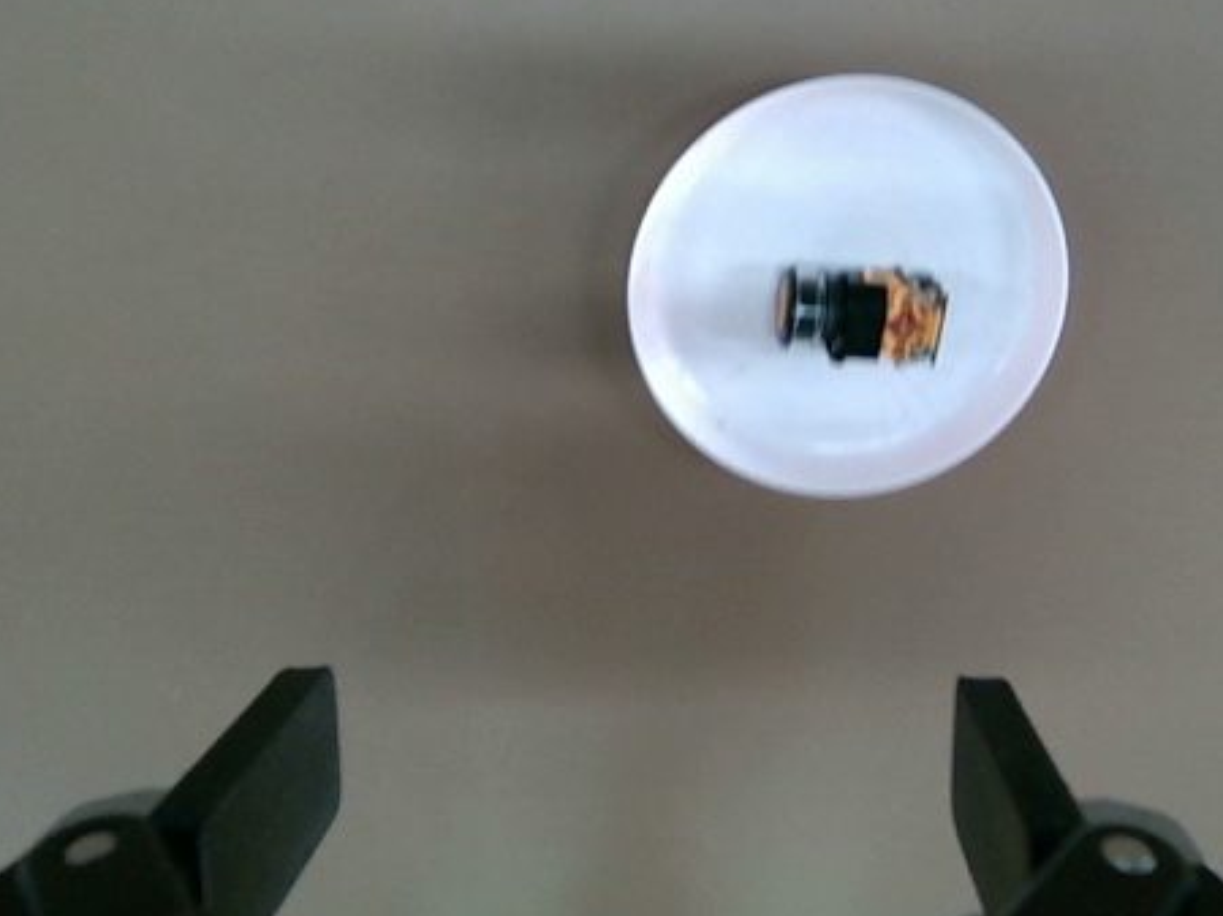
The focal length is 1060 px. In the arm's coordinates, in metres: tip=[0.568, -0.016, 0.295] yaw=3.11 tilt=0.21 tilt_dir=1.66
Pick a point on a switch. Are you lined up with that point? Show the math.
Switch: pixel (854, 316)
Where the gripper would land: (672, 236)
Gap right in the image ≈ 0.074 m
Gap up in the image ≈ -0.029 m
Image right, in the arm's axes = (cos(yaw), sin(yaw)) = (cos(3.11), sin(3.11)) = (-1.000, 0.032)
Image up, in the arm's axes = (-sin(yaw), cos(yaw)) = (-0.032, -1.000)
Move = gap right × image right + gap up × image up = 0.074 × (-1.000, 0.032) + (-0.029) × (-0.032, -1.000) = (-0.073, 0.031) m
Goal = tip + move = (0.568, -0.016) + (-0.073, 0.031) = (0.495, 0.015) m
Length of the move = √((-0.073)² + 0.031²) = 0.079 m
Lined up (within 0.02 m)? 0.079 ≥ 0.02, so no
